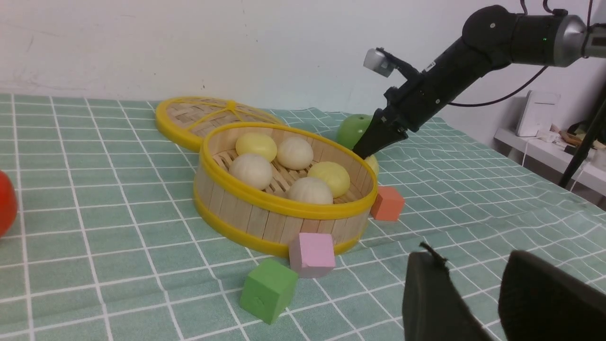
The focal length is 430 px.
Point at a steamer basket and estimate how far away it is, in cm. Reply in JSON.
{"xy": [251, 214], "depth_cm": 42.3}
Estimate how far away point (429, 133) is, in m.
1.024
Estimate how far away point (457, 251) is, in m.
0.541
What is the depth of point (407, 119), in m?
0.581
